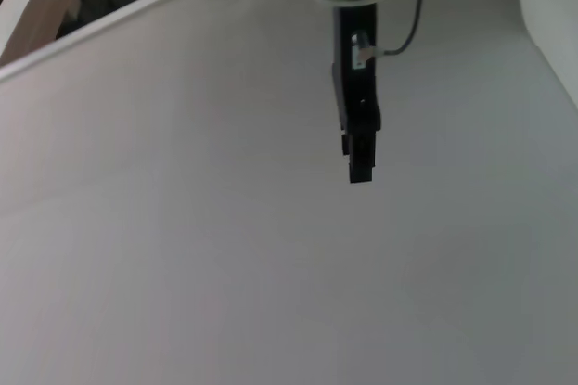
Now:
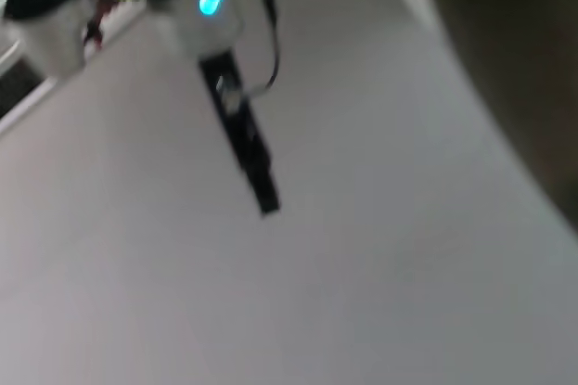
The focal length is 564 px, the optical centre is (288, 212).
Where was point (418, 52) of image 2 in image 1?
[536, 52]
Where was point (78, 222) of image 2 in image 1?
[155, 128]
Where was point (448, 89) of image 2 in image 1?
[556, 97]
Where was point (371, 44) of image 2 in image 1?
[489, 33]
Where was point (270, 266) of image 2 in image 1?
[327, 219]
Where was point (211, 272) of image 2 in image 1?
[269, 209]
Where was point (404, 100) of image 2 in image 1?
[508, 96]
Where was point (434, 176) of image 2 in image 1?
[516, 178]
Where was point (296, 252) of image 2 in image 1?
[356, 213]
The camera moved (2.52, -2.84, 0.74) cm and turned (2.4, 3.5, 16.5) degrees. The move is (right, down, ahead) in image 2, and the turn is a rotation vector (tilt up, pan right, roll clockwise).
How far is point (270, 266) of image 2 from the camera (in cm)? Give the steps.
In image 1: (327, 219)
Lens distortion: small
Without the rotation = (327, 219) rotated by (-2.4, -3.5, -16.5) degrees = (297, 236)
Shift in y = 236 - 266 = -30 px
Pixels from centre = 236 - 212 = 24 px
Depth = (focal length * move down - pixels from centre * move ahead) / shift = (564 * (-2.84) - 24 * 0.74) / (-30) = (-1601.76 - 17.76) / (-30) = -1619.52 / (-30) = 54.0 cm
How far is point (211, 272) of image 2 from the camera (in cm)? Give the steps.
In image 1: (269, 209)
Lens distortion: small
Without the rotation = (269, 209) rotated by (-2.4, -3.5, -16.5) degrees = (238, 243)
Shift in y = 243 - 272 = -29 px
Pixels from centre = 243 - 212 = 31 px
Depth = (focal length * move down - pixels from centre * move ahead) / shift = (564 * (-2.84) - 31 * 0.74) / (-29) = (-1601.76 - 22.94) / (-29) = -1624.7 / (-29) = 56.0 cm
